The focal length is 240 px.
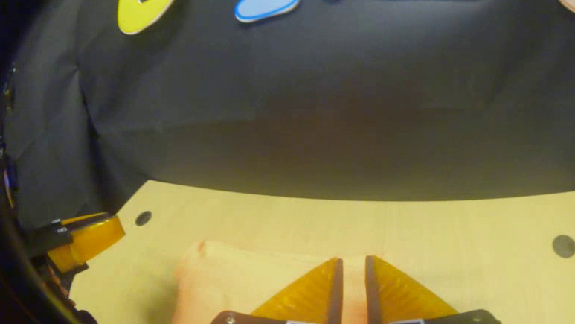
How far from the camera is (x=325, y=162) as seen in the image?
0.396m

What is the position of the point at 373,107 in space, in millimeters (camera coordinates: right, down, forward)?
(117, -87, 309)

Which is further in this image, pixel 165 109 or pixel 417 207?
pixel 165 109

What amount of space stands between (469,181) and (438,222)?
0.098 metres

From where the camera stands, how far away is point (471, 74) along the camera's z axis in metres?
0.223

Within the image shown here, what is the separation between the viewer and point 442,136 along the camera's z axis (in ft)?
0.953

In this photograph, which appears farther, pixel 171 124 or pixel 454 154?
pixel 171 124

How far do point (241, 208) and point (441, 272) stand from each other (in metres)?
0.389

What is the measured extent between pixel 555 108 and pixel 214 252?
63.2cm

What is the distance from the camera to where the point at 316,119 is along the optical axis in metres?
0.354

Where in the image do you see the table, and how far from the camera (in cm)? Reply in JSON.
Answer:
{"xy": [471, 255], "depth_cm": 24.3}

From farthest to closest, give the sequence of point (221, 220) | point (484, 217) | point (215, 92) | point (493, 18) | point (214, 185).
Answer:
point (214, 185) → point (221, 220) → point (215, 92) → point (484, 217) → point (493, 18)

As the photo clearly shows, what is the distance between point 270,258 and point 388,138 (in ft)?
0.921

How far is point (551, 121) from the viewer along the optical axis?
187mm

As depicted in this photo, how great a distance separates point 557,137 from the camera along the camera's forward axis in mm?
191

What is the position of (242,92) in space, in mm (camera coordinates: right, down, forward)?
(-80, -127, 378)

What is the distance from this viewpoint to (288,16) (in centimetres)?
28.1

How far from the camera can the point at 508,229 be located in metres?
0.243
